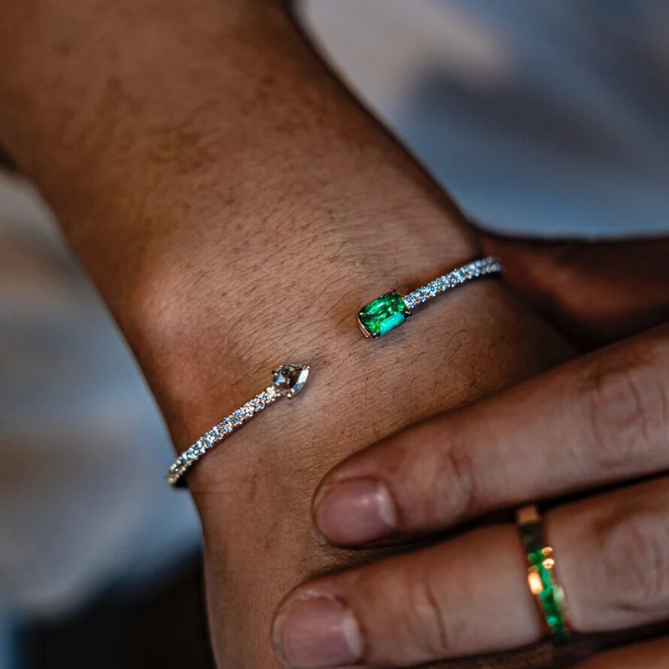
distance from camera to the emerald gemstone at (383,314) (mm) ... 184
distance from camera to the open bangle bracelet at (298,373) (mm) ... 183
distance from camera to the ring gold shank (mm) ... 168
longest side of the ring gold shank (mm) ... 20
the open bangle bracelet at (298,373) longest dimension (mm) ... 62
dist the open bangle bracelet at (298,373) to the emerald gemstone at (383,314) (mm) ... 16
